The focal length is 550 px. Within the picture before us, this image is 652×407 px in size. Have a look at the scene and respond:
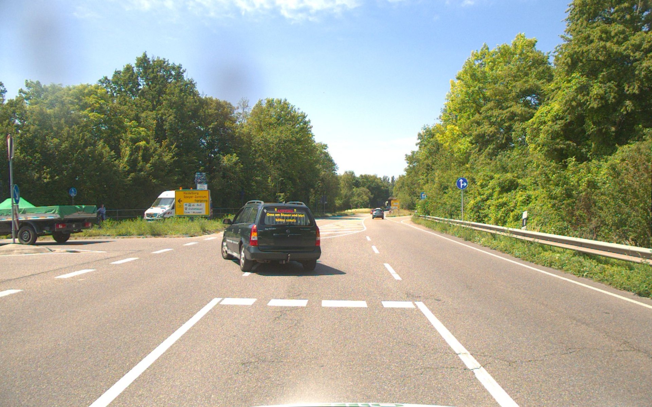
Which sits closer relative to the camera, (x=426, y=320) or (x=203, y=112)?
(x=426, y=320)

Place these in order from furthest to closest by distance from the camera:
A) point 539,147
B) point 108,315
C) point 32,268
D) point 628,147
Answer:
1. point 539,147
2. point 628,147
3. point 32,268
4. point 108,315

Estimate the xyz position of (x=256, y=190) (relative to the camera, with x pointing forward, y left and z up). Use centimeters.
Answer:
(6724, 920, 114)

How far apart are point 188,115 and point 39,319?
49269mm

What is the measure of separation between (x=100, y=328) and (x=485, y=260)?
1088cm

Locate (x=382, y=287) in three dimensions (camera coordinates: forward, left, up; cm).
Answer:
(992, -93, -151)

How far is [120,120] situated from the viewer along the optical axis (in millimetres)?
46628

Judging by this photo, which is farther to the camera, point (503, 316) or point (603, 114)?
point (603, 114)

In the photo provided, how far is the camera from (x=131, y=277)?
35.0 ft

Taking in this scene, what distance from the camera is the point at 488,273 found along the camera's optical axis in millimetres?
12208

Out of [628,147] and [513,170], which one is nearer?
[628,147]

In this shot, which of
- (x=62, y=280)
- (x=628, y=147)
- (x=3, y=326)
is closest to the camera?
(x=3, y=326)

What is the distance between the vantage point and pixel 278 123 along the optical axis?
76199 millimetres

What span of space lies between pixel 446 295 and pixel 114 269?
724 centimetres

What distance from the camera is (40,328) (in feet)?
21.1

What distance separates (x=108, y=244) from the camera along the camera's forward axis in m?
20.2

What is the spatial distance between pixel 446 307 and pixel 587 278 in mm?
4832

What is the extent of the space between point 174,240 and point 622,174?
1559 centimetres

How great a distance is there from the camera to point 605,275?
36.4ft

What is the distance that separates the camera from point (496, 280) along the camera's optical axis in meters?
11.0

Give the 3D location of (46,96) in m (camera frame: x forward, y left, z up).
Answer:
(44.35, 23.08, 7.98)

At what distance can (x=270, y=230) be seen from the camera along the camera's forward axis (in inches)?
441

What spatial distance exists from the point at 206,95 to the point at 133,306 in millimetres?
49772
